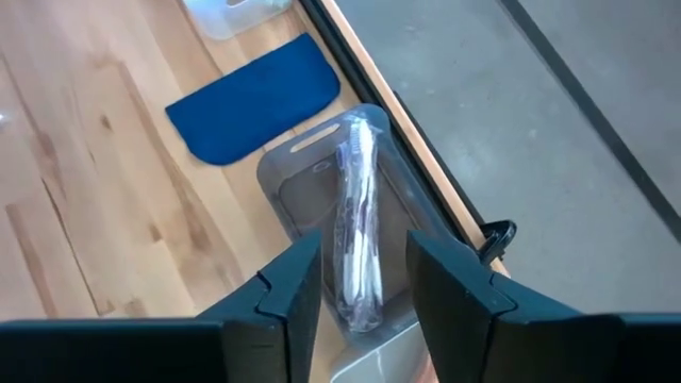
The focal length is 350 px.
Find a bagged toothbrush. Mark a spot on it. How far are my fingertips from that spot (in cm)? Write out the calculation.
Where the fingertips would meet: pixel (372, 247), depth ≈ 10.9 cm
Bagged toothbrush: pixel (355, 230), depth ≈ 33.7 cm
Ahead = object depth − fingertip depth = 33.7 − 10.9 = 22.8 cm
Right of the fingertips ≈ 0.6 cm
Down from the fingertips ≈ 2.2 cm
Straight-line distance = √(ahead² + right² + down²) = √(22.8² + 0.6² + 2.2²) = 22.9 cm
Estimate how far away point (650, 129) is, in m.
1.396
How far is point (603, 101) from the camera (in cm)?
141.0
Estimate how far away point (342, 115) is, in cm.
33.8
